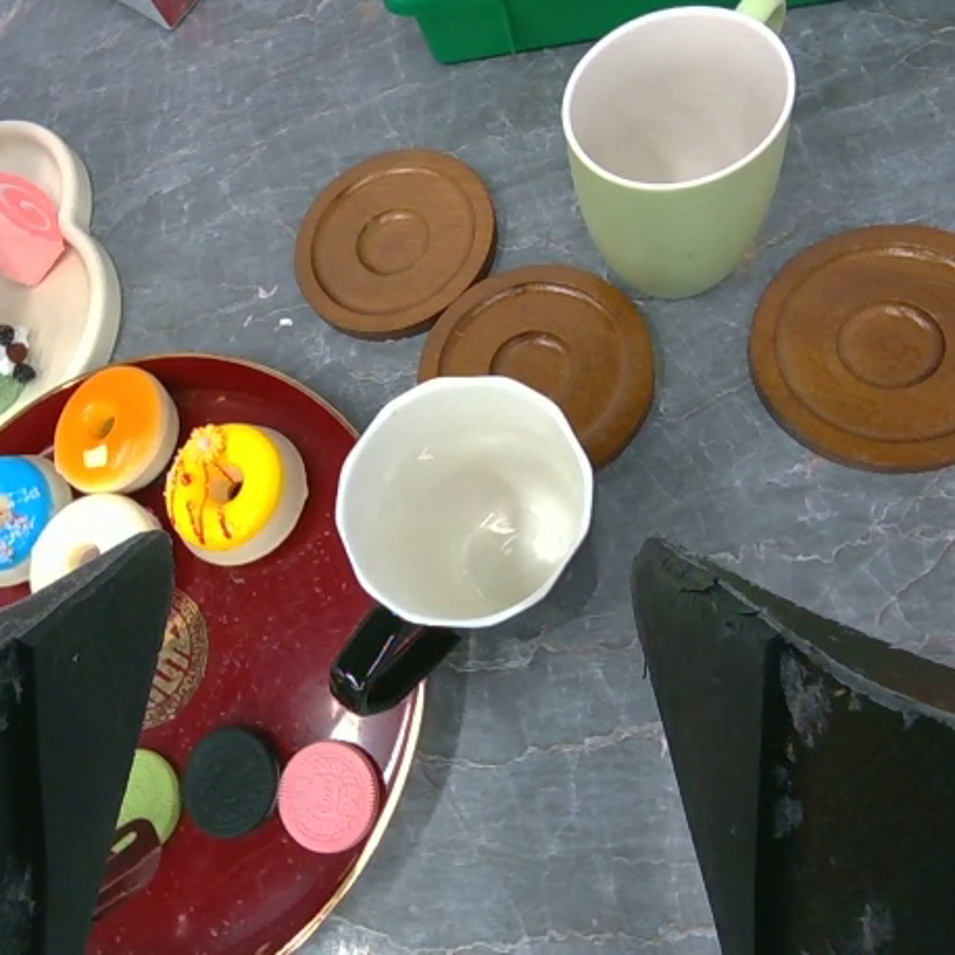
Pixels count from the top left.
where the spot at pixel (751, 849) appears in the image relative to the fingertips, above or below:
below
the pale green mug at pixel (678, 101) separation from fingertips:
27.7 cm
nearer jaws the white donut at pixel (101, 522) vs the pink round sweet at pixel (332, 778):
the pink round sweet
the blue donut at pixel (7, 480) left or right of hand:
left
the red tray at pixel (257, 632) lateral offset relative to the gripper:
6.8 cm to the left
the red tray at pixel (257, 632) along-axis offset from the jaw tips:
9.9 cm
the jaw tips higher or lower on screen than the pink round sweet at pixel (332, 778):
higher
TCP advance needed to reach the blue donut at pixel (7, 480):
17.8 cm
